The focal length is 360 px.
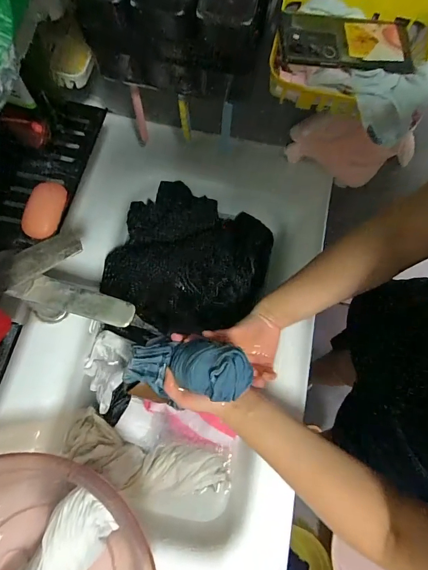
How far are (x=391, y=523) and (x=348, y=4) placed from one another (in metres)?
0.590

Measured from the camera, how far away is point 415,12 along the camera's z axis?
437 mm

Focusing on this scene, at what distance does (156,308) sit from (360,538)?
41.1 centimetres

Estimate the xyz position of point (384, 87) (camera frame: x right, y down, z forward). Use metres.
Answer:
(0.207, -0.240, 0.431)

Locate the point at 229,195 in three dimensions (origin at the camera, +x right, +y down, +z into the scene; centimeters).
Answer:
(3.2, -18.0, 71.3)

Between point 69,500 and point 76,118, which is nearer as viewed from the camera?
point 69,500

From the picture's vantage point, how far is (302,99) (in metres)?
0.461

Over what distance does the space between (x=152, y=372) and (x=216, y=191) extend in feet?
1.289

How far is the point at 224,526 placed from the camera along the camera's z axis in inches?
21.19

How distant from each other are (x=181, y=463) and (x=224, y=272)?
1.073 feet

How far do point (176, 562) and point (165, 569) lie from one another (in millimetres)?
18

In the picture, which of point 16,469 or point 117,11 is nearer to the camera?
point 117,11

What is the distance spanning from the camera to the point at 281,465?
421mm

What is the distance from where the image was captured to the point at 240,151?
2.280 ft

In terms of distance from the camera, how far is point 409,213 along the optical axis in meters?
0.414

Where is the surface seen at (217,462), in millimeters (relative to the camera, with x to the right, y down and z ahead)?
(5, 291, 585)

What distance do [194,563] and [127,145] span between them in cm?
71.0

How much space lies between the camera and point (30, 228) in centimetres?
47.4

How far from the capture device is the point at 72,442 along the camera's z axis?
58.5 cm

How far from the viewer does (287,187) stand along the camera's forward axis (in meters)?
0.699

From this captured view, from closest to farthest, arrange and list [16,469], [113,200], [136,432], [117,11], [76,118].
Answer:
[117,11] → [16,469] → [76,118] → [136,432] → [113,200]

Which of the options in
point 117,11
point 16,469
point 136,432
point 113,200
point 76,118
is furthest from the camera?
point 113,200

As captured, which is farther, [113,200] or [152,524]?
[113,200]
